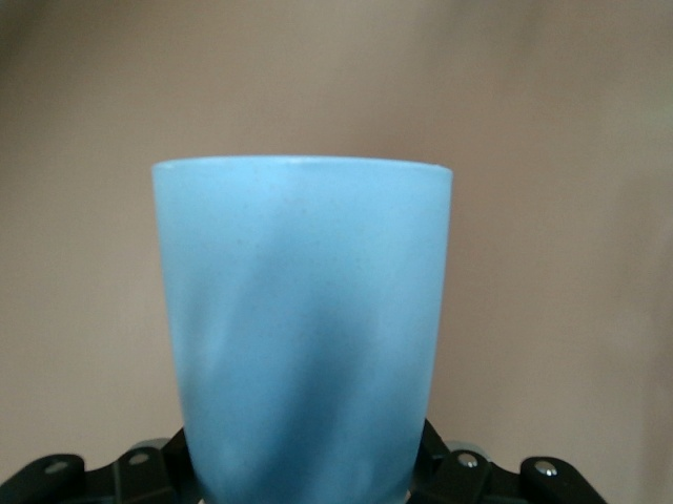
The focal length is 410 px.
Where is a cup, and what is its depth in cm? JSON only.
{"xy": [305, 336], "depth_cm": 8.2}
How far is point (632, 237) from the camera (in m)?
0.60
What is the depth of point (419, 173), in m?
0.08
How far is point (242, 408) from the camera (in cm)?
8.8
